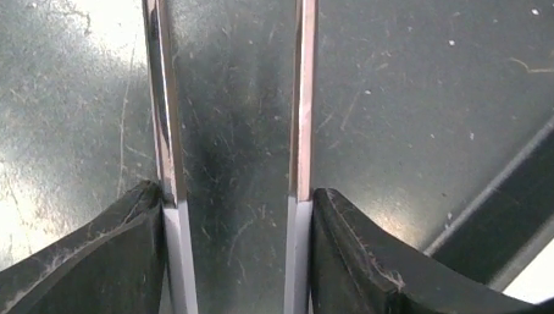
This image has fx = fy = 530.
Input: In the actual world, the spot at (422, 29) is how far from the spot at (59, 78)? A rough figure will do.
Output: 13 cm
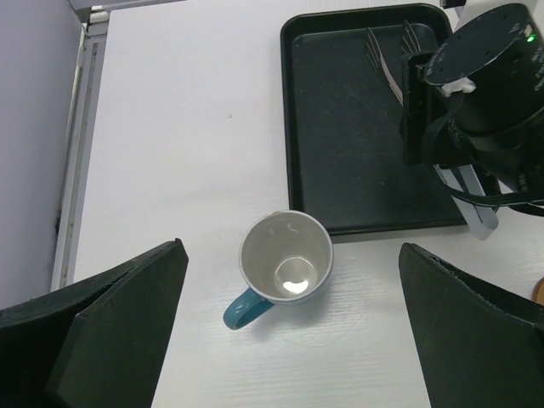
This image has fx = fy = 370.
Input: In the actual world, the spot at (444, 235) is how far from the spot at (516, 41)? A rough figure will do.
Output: 29 cm
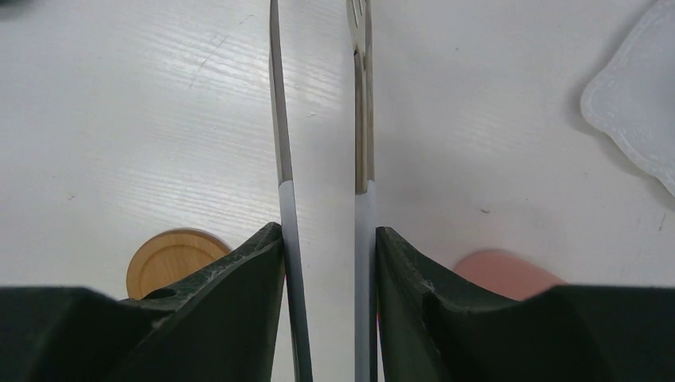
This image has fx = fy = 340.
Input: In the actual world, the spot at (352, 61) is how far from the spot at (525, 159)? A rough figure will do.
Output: 15 cm
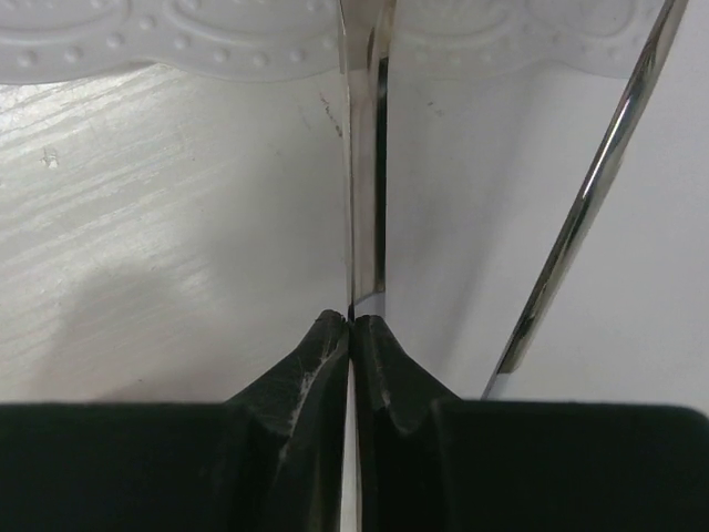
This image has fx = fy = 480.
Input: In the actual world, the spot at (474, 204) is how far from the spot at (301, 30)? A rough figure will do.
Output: 8 cm
